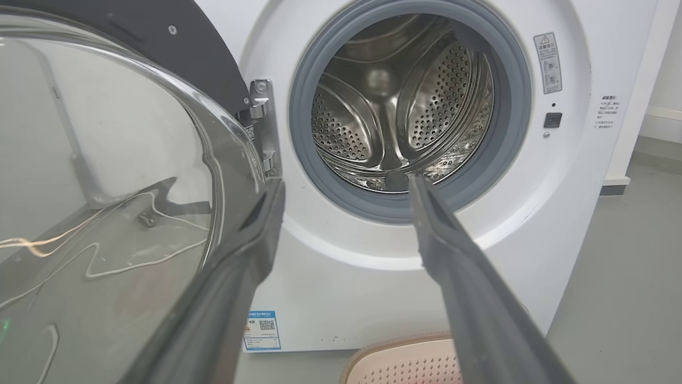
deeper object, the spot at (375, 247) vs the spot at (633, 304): the spot at (633, 304)
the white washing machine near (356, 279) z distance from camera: 55.8 cm
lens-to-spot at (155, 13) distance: 25.3 cm
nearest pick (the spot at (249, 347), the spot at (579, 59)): the spot at (579, 59)
